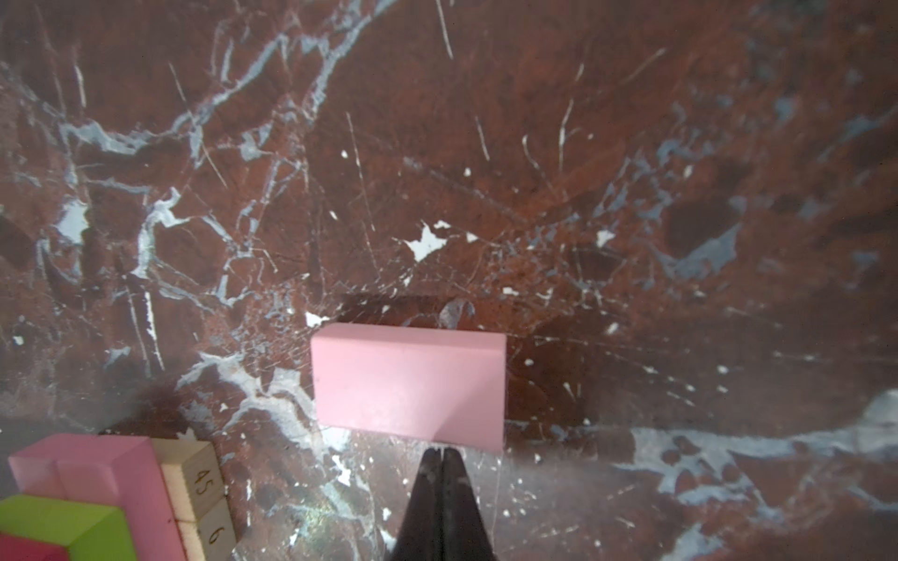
**Question:** Is pulling the pink bar at pixel (413, 382) to the left in the photo a way to move it away from the lime-green bar at pixel (89, 528)?
A. no
B. yes
**Answer:** A. no

**Question:** If the gripper drifted off the pink bar at pixel (413, 382) and ended up over the lime-green bar at pixel (89, 528), which way did it drift, left or right?
A. left
B. right
**Answer:** A. left

